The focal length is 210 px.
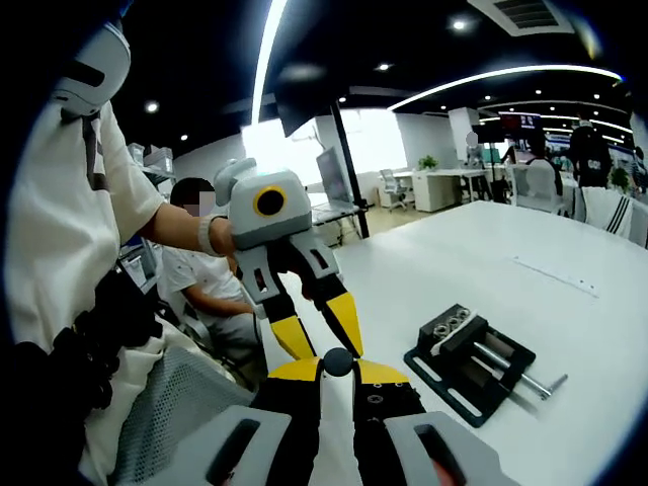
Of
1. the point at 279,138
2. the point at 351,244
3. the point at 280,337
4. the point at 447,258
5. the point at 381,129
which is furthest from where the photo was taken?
the point at 381,129

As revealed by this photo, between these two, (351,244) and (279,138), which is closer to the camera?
(351,244)

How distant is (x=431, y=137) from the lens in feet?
15.548

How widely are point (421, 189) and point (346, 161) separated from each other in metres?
3.290

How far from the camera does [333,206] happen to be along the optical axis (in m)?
0.935

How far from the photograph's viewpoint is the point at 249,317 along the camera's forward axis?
2.930ft

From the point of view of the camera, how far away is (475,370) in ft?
0.611

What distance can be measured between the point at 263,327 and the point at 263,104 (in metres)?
3.942

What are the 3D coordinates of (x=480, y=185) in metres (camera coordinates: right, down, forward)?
(2.665, -1.322, 3.129)

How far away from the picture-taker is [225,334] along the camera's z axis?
0.834 meters

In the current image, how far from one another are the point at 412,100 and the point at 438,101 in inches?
27.63

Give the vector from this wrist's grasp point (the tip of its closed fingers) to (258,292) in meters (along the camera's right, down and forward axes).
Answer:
(-0.065, -0.034, 0.036)

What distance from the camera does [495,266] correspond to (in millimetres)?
402

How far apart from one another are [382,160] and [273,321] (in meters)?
5.209

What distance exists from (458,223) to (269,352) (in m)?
0.767

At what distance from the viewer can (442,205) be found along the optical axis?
3.702 m

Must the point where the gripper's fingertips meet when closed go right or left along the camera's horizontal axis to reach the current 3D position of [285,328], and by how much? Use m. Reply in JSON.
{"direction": "left", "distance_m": 0.039}

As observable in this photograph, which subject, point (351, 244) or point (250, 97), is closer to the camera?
point (351, 244)

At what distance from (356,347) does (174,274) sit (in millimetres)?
896

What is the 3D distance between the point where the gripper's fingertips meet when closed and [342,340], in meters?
0.025

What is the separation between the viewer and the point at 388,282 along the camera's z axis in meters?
0.468

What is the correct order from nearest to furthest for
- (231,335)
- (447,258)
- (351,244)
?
(447,258)
(351,244)
(231,335)

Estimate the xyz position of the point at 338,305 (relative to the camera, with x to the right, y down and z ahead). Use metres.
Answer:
(0.003, 0.035, 0.157)

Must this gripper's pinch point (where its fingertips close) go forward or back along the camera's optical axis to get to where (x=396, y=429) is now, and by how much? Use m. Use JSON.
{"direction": "back", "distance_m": 0.078}

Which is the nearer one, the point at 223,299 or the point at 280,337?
the point at 280,337

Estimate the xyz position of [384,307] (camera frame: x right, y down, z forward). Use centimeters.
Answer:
(9.2, 9.4, 39.1)

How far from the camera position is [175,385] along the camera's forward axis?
142mm
